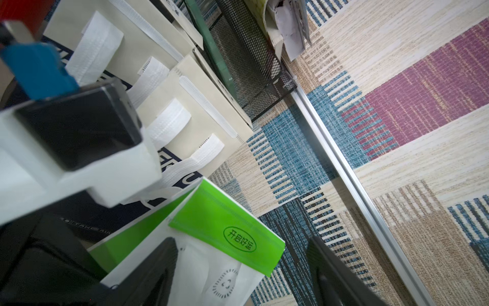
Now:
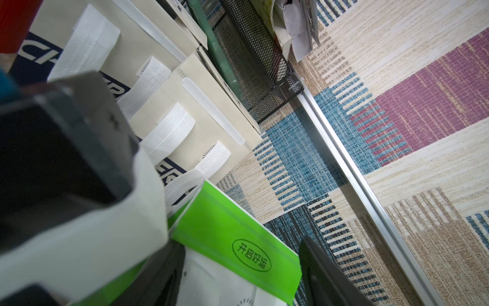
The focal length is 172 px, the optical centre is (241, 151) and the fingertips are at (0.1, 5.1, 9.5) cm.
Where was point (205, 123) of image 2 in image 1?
[200, 117]
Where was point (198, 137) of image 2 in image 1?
[194, 130]
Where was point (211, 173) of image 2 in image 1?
[205, 162]
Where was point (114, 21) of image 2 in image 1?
[118, 25]
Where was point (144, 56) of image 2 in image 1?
[144, 56]
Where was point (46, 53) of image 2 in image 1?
[58, 54]
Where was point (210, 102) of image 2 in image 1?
[204, 98]
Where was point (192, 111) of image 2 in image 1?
[188, 106]
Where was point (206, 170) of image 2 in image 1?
[201, 160]
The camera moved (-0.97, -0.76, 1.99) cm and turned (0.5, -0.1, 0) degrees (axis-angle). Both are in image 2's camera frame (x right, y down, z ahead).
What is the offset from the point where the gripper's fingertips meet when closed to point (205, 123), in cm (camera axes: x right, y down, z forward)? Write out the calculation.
Match in image 1: (200, 117)
Lens distortion: small
Corrected for the turn = (200, 117) rotated by (-0.5, 0.1, 0) degrees = (200, 119)
Disparity in x = 200 - 205 = -5 px, too small to triangulate
Depth ~ 18.3 cm
Right of the camera ~ -3.9 cm
Down from the camera ~ -2.8 cm
From the fingertips = (right, down, depth) - fingertips = (-3.9, -2.8, 18.3) - (0.1, 5.1, 9.5) = (-4.0, -7.9, 8.8) cm
Is that point where the fingertips would close? no
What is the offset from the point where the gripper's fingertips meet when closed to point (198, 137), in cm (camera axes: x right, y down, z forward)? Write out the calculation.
Match in image 1: (194, 130)
Lens distortion: small
Corrected for the turn = (194, 130) rotated by (-0.5, 0.1, 0) degrees = (194, 132)
Disparity in y = 132 - 137 = -5 px, too small to triangulate
Depth ~ 18.7 cm
Right of the camera = (x - centre x) * depth / focal length = (198 - 241) * 18.7 / 172 = -4.7 cm
Down from the camera = (y - centre y) * depth / focal length = (137 - 151) * 18.7 / 172 = -1.5 cm
From the fingertips = (right, down, depth) - fingertips = (-4.7, -1.5, 18.7) - (0.1, 5.1, 9.5) = (-4.8, -6.6, 9.2) cm
Is that point where the fingertips would close? no
